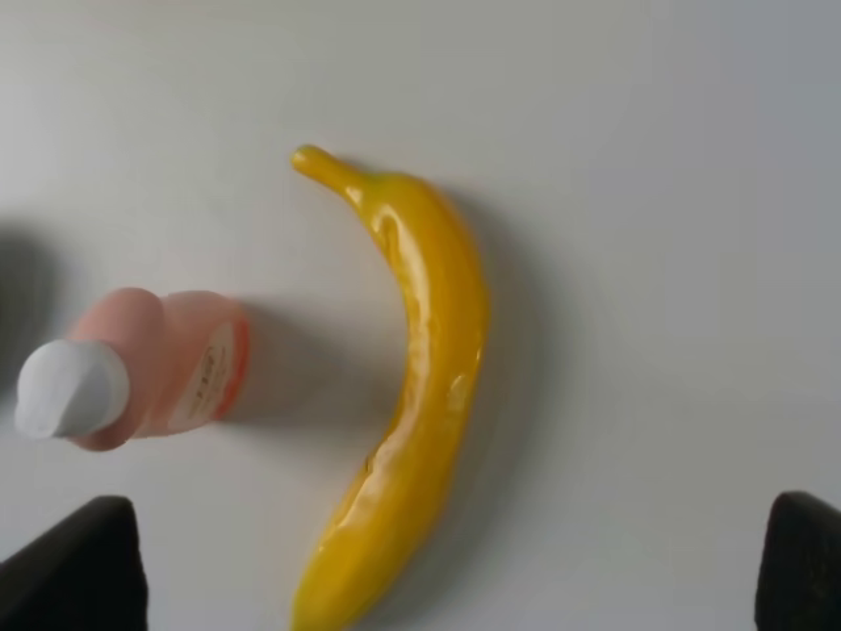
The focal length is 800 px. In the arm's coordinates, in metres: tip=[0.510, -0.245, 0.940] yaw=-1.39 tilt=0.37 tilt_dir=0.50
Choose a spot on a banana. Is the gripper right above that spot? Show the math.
Banana: pixel (429, 354)
Spot straight below the gripper: (474, 372)
Offset right in the picture ≈ -0.018 m
Offset up in the picture ≈ 0.007 m
Picture right, in the arm's axes = (cos(yaw), sin(yaw)) = (cos(-1.39), sin(-1.39)) = (0.180, -0.984)
Picture up, in the arm's axes = (-sin(yaw), cos(yaw)) = (0.984, 0.180)
Move = offset right × picture right + offset up × picture up = -0.018 × (0.180, -0.984) + 0.007 × (0.984, 0.180) = (0.004, 0.019) m
New position = tip + move = (0.510, -0.245) + (0.004, 0.019) = (0.514, -0.226) m
Distance to move = √(0.004² + 0.019²) = 0.019 m
Lined up (within 0.02 m)? 0.019 < 0.02, so yes
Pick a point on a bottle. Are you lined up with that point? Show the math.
Bottle: pixel (146, 367)
Spot straight below the gripper: (474, 372)
Offset right in the picture ≈ -0.099 m
Offset up in the picture ≈ 0.008 m
Picture right, in the arm's axes = (cos(yaw), sin(yaw)) = (cos(-1.39), sin(-1.39)) = (0.180, -0.984)
Picture up, in the arm's axes = (-sin(yaw), cos(yaw)) = (0.984, 0.180)
Move = offset right × picture right + offset up × picture up = -0.099 × (0.180, -0.984) + 0.008 × (0.984, 0.180) = (-0.010, 0.099) m
New position = tip + move = (0.510, -0.245) + (-0.010, 0.099) = (0.500, -0.146) m
Distance to move = √((-0.010)² + 0.099²) = 0.100 m
Lined up (within 0.02 m)? 0.100 ≥ 0.02, so no
